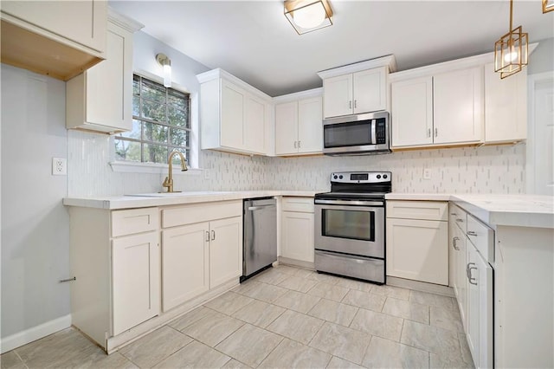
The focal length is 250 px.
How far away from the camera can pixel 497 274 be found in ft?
3.14

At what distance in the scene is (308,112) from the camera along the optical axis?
3484 millimetres

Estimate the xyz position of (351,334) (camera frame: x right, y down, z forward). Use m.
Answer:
(0.51, 1.03, 1.74)

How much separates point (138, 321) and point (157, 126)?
5.78 feet

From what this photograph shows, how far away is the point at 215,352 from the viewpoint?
1.55 metres

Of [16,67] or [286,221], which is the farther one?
[286,221]

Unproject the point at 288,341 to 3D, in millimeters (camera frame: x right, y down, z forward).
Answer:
(77, 1033, 1671)

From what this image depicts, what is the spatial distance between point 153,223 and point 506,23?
3.38 m

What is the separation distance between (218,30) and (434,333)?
3004mm

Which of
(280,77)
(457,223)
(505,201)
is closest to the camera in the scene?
(505,201)

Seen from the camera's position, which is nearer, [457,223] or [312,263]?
[457,223]

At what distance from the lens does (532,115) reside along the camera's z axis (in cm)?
255

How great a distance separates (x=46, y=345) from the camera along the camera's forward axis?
163cm

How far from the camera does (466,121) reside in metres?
2.58

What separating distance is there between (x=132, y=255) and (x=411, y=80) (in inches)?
123

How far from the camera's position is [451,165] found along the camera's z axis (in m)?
2.88

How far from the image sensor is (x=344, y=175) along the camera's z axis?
3391 millimetres

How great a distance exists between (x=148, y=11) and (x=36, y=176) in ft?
4.97

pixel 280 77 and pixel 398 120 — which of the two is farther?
pixel 280 77

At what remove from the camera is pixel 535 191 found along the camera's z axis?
8.31 ft

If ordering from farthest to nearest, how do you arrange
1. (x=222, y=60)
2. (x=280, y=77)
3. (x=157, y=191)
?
(x=280, y=77)
(x=222, y=60)
(x=157, y=191)

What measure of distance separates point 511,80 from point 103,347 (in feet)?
13.0

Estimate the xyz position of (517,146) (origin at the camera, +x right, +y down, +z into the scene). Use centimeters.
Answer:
(245, -38, 259)
